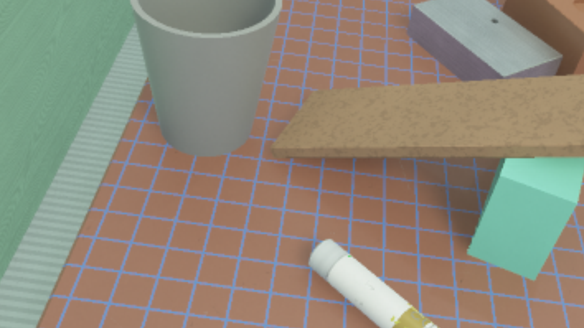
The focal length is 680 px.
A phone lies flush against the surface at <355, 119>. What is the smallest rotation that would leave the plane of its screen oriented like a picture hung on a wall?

approximately 64°

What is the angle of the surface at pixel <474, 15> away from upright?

approximately 90°

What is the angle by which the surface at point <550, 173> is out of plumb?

approximately 90°

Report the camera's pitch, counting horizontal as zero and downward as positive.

approximately 44°

